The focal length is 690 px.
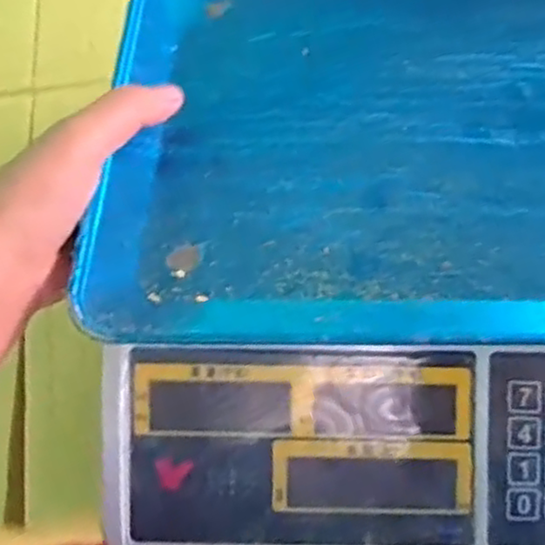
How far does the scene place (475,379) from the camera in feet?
1.051

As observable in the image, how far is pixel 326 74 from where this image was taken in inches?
14.14

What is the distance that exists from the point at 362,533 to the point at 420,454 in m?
0.047

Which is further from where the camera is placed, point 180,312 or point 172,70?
point 172,70

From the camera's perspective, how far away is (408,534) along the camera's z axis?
1.097 feet

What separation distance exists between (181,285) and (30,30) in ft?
1.276

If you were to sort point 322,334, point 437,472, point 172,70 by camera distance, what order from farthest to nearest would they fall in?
point 172,70 → point 437,472 → point 322,334

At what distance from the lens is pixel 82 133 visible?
322 mm

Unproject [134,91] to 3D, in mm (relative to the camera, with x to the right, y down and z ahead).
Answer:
(-64, -86, 334)

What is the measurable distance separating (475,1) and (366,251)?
0.157m

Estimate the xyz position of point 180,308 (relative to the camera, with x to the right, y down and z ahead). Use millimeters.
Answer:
(-40, 15, 323)

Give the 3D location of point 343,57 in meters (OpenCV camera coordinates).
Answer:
(0.038, -0.115, 0.360)

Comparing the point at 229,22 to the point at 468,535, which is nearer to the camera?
the point at 468,535

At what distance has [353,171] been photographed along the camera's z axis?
0.337m

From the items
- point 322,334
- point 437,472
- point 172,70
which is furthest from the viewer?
point 172,70

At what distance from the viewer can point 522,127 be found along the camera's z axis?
331mm

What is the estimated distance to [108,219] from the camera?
34.1 cm

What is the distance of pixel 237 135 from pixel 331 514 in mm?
192

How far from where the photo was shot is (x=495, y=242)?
0.313m

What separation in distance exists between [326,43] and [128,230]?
143mm

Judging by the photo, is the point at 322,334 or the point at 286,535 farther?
the point at 286,535

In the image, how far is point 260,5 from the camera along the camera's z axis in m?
0.383

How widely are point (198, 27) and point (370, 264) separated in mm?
172
